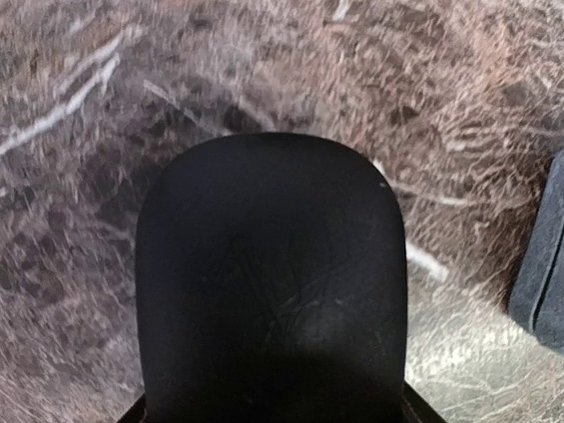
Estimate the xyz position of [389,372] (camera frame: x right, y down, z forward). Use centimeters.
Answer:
(2.5, 3.6, 6.9)

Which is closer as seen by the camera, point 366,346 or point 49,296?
point 366,346

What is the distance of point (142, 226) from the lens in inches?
2.66

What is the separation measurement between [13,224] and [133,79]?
2.93 inches

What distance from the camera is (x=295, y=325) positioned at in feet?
0.22

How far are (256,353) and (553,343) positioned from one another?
0.278 feet

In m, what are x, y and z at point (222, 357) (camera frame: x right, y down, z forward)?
(-0.012, 0.030, 0.065)

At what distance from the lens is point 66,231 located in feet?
0.34

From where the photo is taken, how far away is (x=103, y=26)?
0.333 feet

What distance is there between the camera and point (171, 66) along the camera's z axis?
3.99 inches

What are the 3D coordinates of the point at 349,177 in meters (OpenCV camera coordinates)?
(0.014, -0.007, 0.071)

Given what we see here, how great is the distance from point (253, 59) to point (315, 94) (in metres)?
0.02

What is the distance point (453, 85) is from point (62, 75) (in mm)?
139

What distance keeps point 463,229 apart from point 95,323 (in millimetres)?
130

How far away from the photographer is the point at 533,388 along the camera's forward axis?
0.330 ft

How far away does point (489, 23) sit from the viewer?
97 mm

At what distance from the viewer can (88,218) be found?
10.4 cm

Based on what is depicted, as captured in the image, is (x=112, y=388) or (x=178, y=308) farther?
(x=112, y=388)

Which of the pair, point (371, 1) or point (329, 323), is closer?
point (329, 323)

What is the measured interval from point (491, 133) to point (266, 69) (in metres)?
0.08

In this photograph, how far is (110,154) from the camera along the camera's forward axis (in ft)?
0.34
